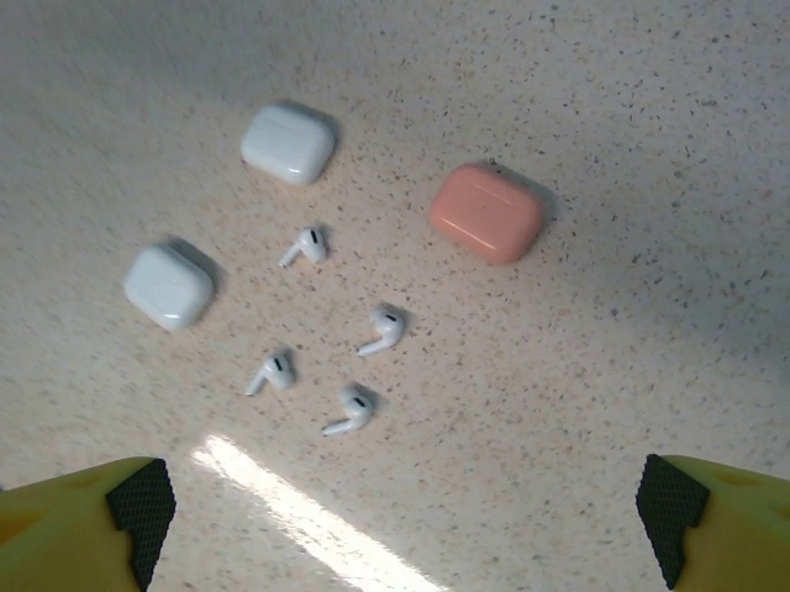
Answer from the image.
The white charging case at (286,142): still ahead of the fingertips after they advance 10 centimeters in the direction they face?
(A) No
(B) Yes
B
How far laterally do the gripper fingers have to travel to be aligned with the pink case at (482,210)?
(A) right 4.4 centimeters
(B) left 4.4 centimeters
A
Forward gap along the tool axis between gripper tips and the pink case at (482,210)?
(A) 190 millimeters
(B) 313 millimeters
A
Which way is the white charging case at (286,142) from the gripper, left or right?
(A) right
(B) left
B
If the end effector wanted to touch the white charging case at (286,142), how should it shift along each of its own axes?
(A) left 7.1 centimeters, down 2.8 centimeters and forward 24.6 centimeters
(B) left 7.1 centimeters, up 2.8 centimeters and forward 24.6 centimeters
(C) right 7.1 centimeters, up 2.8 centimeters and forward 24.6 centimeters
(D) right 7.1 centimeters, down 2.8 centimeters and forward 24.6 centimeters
B
